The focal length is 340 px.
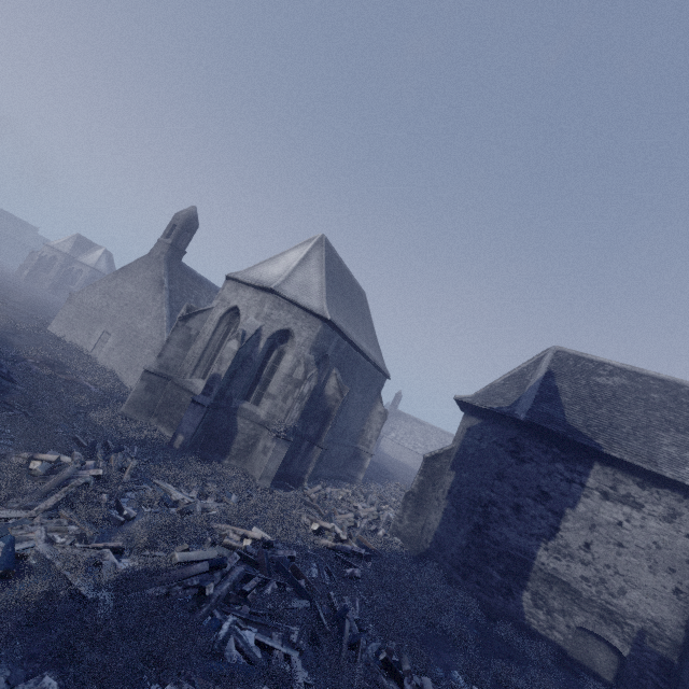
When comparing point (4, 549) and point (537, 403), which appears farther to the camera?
point (537, 403)

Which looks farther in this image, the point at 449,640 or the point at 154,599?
the point at 449,640

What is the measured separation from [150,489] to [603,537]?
48.1 feet

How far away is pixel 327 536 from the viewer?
37.5 ft

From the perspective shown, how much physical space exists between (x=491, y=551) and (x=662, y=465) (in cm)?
648

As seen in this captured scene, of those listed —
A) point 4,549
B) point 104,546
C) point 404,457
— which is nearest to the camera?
point 4,549

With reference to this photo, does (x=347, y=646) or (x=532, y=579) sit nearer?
(x=347, y=646)

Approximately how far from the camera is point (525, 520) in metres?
12.7

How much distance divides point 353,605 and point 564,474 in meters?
9.20

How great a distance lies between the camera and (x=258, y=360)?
14773 mm

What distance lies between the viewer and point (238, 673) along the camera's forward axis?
5.27 meters

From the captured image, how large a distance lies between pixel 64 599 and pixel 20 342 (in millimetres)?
19958

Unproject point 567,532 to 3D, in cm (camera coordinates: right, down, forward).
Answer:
(789, 663, 1216)

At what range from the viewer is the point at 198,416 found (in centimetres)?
1280

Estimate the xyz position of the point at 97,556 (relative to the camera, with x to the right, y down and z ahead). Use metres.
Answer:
(-4.42, 3.78, 6.16)

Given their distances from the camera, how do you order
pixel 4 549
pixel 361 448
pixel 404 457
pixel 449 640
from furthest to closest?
pixel 404 457 → pixel 361 448 → pixel 449 640 → pixel 4 549

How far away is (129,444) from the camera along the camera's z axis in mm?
10930

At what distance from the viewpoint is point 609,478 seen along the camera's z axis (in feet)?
40.1

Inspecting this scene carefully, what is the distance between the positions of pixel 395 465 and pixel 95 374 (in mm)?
42842

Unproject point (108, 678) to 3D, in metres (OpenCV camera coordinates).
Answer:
(-2.95, 4.18, 4.30)

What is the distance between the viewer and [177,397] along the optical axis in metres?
14.6

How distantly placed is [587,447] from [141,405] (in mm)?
17708

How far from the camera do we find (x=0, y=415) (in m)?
9.00
